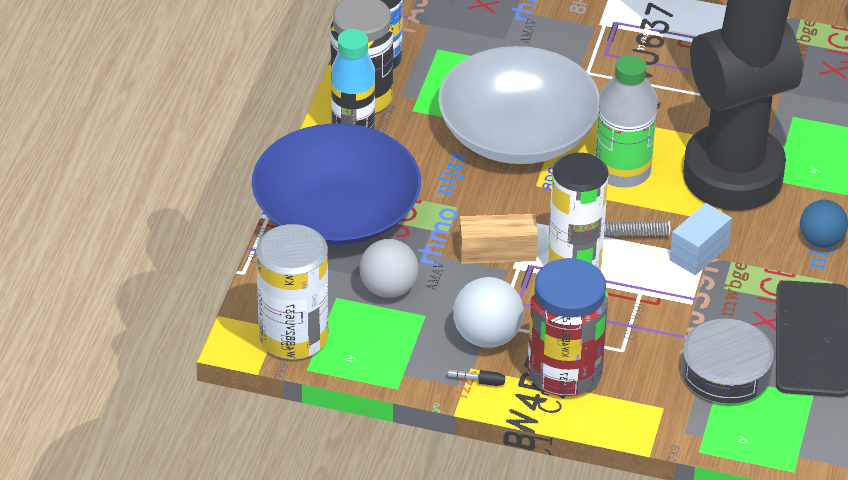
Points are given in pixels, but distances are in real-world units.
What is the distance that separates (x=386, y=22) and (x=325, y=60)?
4.702 feet

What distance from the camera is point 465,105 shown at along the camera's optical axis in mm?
3251

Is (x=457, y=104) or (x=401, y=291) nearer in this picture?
(x=401, y=291)

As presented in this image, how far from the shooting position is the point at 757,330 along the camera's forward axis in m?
3.001

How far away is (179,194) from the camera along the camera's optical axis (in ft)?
14.479

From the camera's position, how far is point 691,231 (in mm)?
3089

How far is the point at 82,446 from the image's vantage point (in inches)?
160.64

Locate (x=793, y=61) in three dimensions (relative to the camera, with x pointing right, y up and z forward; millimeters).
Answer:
(355, 172, 3066)

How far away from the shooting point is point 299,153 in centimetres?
318.3

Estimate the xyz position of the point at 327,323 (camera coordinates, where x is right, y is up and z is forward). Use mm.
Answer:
(-91, -79, 3013)

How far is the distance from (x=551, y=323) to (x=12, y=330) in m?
1.468

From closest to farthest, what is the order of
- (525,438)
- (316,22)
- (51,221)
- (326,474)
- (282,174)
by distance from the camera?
(525,438) → (282,174) → (326,474) → (51,221) → (316,22)

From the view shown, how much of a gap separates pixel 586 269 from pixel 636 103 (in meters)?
0.252

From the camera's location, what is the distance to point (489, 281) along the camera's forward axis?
299.9 cm

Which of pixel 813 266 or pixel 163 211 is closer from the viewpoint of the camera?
pixel 813 266

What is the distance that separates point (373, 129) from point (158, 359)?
1083 millimetres

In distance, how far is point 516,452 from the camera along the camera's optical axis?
13.396 ft
